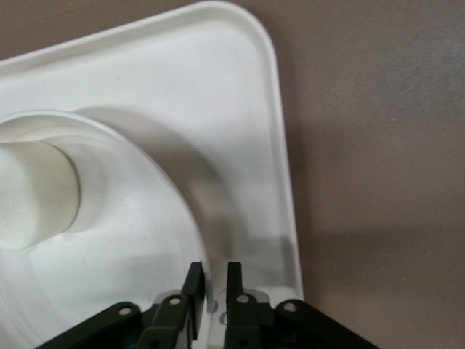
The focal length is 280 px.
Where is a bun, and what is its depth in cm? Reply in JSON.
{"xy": [33, 196], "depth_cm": 14.3}
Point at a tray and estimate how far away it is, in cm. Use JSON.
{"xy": [218, 109], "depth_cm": 15.1}
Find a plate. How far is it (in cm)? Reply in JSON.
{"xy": [131, 247], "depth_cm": 16.9}
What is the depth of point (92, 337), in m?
0.094
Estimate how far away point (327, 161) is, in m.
0.144
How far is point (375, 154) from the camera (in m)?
0.137
